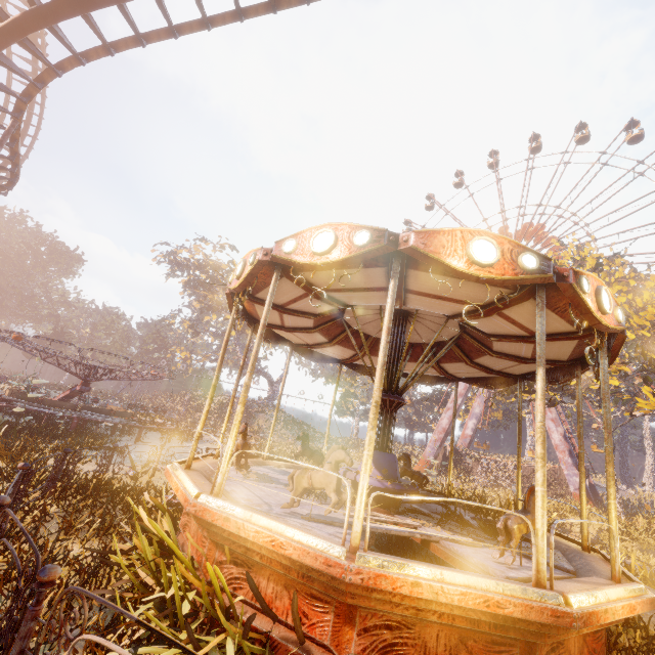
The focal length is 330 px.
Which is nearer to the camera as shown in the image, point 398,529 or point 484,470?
point 398,529

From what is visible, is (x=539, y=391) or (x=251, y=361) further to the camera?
(x=251, y=361)

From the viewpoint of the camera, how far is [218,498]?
3.94 meters

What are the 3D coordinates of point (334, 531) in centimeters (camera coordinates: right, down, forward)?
(9, 261, 419)

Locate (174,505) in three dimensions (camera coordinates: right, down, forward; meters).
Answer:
(-3.87, 4.49, 8.27)

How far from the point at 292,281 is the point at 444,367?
5637 millimetres

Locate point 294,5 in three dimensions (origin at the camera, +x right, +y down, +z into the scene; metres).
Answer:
(-0.90, -8.75, 8.90)

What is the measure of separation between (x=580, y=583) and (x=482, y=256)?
3997 mm

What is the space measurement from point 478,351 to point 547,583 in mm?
4758

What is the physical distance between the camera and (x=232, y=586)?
12.4 ft

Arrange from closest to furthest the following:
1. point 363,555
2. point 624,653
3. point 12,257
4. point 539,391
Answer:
1. point 363,555
2. point 539,391
3. point 624,653
4. point 12,257

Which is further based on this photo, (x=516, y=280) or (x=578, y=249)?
(x=578, y=249)

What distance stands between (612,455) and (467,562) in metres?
2.57

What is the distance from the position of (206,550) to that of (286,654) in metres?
1.50

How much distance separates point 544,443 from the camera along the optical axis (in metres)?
3.66

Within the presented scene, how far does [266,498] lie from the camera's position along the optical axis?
5.21 m

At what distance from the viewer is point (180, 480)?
4773 mm

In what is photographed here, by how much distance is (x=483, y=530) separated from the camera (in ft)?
18.4

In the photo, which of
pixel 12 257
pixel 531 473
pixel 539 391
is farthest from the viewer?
pixel 12 257

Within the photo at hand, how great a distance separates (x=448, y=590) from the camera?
9.64ft

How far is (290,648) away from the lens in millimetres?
3311

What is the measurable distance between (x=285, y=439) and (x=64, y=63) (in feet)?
141

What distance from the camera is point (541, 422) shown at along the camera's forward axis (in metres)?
3.73
